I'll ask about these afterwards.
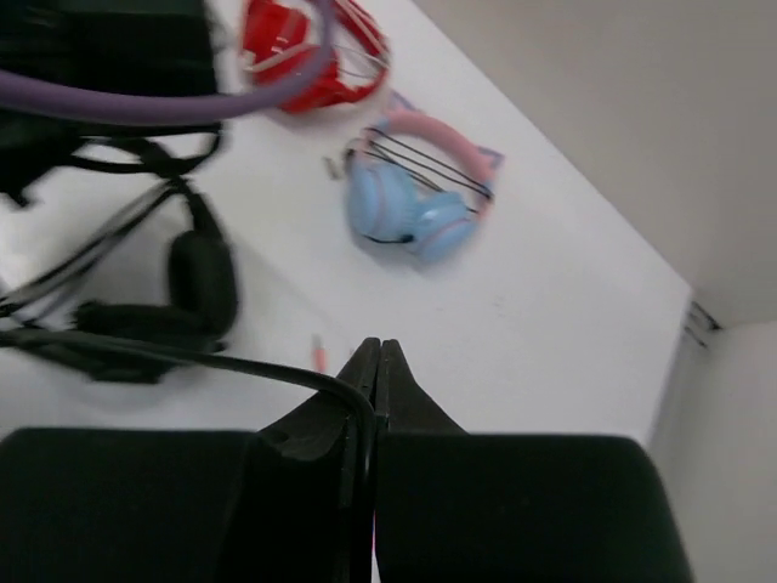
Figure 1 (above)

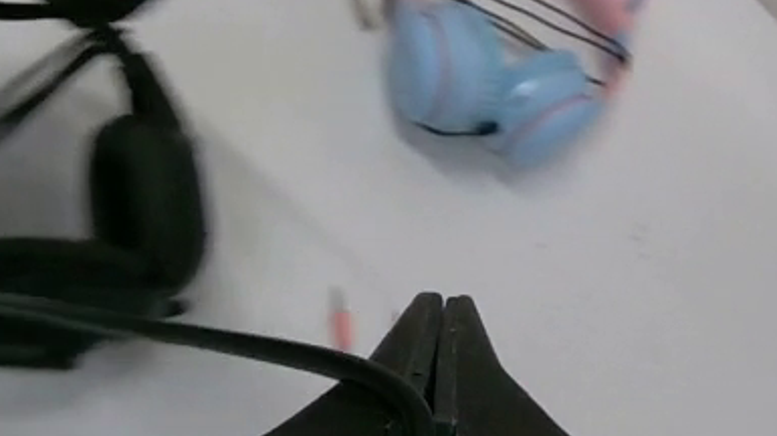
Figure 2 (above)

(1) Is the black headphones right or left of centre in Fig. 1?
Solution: left
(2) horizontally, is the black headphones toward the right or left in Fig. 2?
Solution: left
